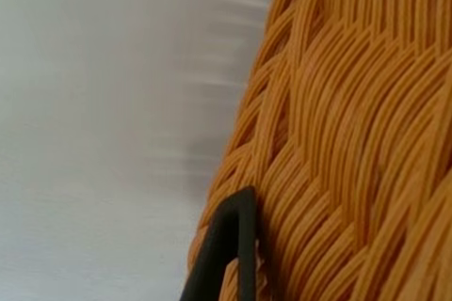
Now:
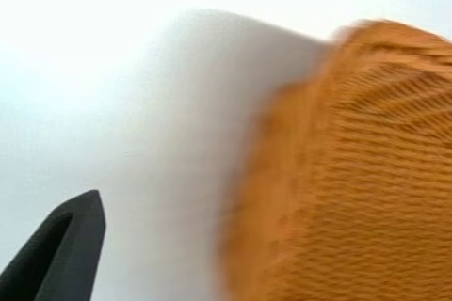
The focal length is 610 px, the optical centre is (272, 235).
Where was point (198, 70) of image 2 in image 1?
out of view
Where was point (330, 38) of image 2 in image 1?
out of view
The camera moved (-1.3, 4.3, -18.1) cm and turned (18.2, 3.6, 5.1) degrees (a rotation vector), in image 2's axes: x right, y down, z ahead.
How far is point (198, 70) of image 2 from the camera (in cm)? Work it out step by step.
Match in image 1: out of view, so can't triangulate
Depth by eye ≈ 29.7 cm
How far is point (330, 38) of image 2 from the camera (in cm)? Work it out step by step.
Match in image 1: out of view, so can't triangulate
Depth by eye ≈ 32.8 cm
